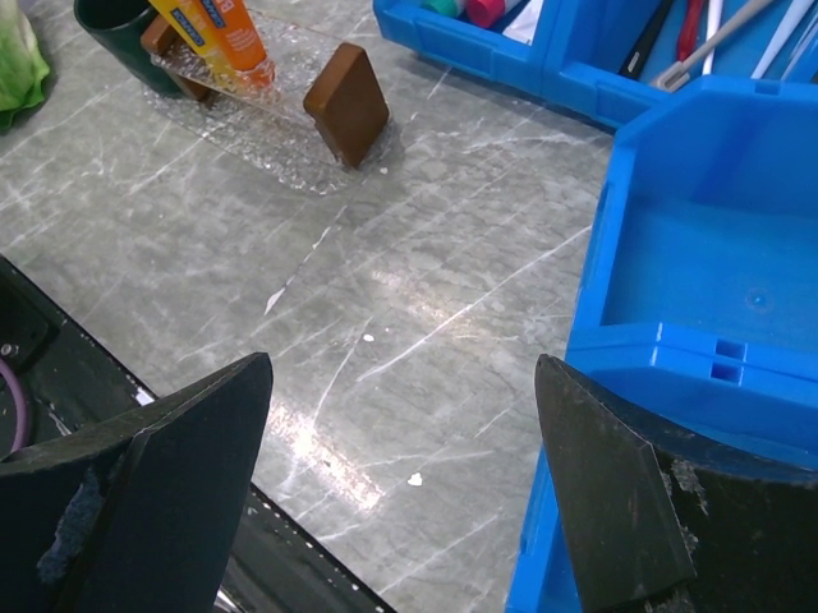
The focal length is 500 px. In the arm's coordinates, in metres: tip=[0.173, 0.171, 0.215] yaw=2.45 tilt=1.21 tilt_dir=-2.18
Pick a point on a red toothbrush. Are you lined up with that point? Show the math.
Red toothbrush: pixel (685, 45)
Spot straight below the gripper: (481, 425)
Offset right in the image ≈ 0.171 m
Offset up in the image ≈ 0.282 m
Image right, in the arm's axes = (cos(yaw), sin(yaw)) = (cos(2.45), sin(2.45)) = (-0.770, 0.638)
Image up, in the arm's axes = (-sin(yaw), cos(yaw)) = (-0.638, -0.770)
Move = offset right * image right + offset up * image up = 0.171 * (-0.770, 0.638) + 0.282 * (-0.638, -0.770) = (-0.312, -0.108) m
Target = tip + move = (0.173, 0.171) + (-0.312, -0.108) = (-0.139, 0.063) m
Length of the move = sqrt((-0.312)^2 + (-0.108)^2) = 0.330 m
Lined up (within 0.02 m)? 0.330 >= 0.02, so no
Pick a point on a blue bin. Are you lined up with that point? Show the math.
Blue bin: pixel (725, 363)
Spot straight below the gripper: (481, 425)
Offset right in the image ≈ 0.121 m
Offset up in the image ≈ 0.015 m
Image right, in the arm's axes = (cos(yaw), sin(yaw)) = (cos(2.45), sin(2.45)) = (-0.770, 0.638)
Image up, in the arm's axes = (-sin(yaw), cos(yaw)) = (-0.638, -0.770)
Move = offset right * image right + offset up * image up = 0.121 * (-0.770, 0.638) + 0.015 * (-0.638, -0.770) = (-0.103, 0.066) m
Target = tip + move = (0.173, 0.171) + (-0.103, 0.066) = (0.070, 0.237) m
Length of the move = sqrt((-0.103)^2 + 0.066^2) = 0.122 m
Lined up (within 0.02 m)? 0.122 >= 0.02, so no
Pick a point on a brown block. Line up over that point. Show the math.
Brown block: pixel (345, 102)
Spot straight below the gripper: (481, 425)
Offset right in the image ≈ -0.082 m
Offset up in the image ≈ 0.224 m
Image right, in the arm's axes = (cos(yaw), sin(yaw)) = (cos(2.45), sin(2.45)) = (-0.770, 0.638)
Image up, in the arm's axes = (-sin(yaw), cos(yaw)) = (-0.638, -0.770)
Move = offset right * image right + offset up * image up = -0.082 * (-0.770, 0.638) + 0.224 * (-0.638, -0.770) = (-0.080, -0.225) m
Target = tip + move = (0.173, 0.171) + (-0.080, -0.225) = (0.093, -0.054) m
Length of the move = sqrt((-0.080)^2 + (-0.225)^2) = 0.239 m
Lined up before the move (within 0.02 m)? 0.239 >= 0.02, so no
